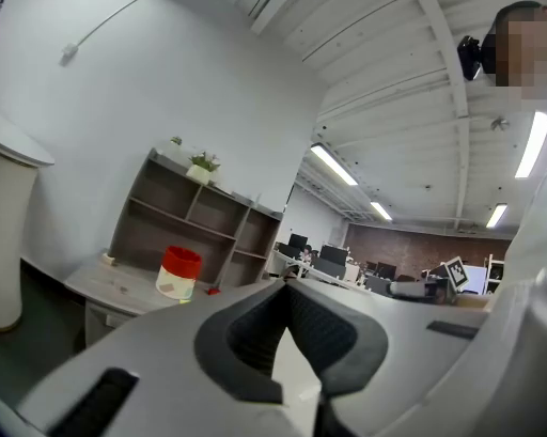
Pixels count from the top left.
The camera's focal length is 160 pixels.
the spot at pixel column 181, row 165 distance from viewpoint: 79 centimeters
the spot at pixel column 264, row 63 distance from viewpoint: 97 centimeters
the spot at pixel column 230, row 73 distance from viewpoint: 84 centimeters
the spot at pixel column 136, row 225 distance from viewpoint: 71 centimeters
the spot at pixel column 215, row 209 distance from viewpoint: 96 centimeters
